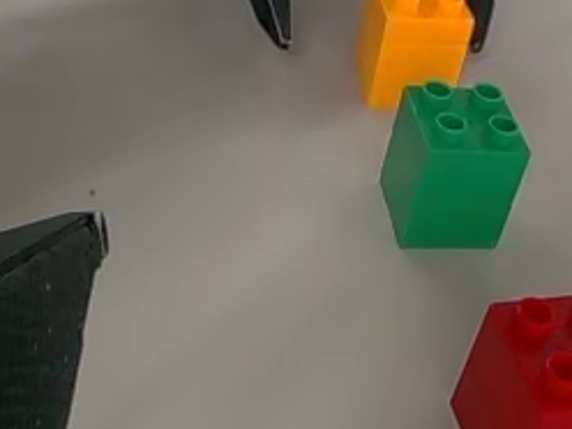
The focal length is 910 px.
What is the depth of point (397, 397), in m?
0.23
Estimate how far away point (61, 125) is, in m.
0.28
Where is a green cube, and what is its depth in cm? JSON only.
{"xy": [455, 153], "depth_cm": 25.1}
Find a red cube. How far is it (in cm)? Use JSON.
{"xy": [559, 395], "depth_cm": 18.9}
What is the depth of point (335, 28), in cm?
35.7
